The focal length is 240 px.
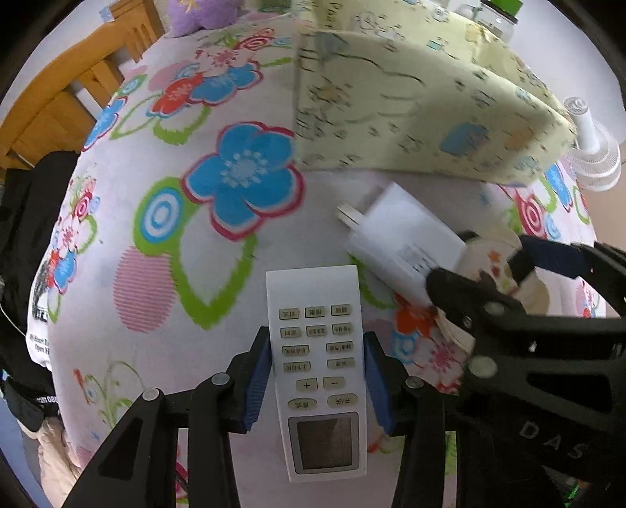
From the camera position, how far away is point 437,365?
5.11 inches

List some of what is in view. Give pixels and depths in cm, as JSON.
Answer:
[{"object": "white remote", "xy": [319, 364], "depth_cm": 10.3}]

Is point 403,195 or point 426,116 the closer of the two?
point 426,116

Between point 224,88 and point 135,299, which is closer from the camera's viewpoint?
point 135,299

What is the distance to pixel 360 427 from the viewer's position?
0.317ft

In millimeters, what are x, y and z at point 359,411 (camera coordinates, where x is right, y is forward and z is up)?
(21, 100, -66)

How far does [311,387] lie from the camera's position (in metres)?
0.102

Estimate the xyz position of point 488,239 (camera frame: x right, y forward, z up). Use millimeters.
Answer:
(109, 121, 21)

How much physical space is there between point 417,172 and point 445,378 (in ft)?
0.471

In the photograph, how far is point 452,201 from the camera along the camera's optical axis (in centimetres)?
15.1

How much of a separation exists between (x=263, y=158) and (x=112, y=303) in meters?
0.150

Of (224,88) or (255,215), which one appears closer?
(255,215)

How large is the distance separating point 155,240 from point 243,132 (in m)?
0.101

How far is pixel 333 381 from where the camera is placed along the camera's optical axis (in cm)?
10.2

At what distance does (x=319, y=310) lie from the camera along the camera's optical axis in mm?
108

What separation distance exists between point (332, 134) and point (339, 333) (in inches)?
3.90

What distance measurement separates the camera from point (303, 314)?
107 millimetres

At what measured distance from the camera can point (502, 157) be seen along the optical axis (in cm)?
11.2
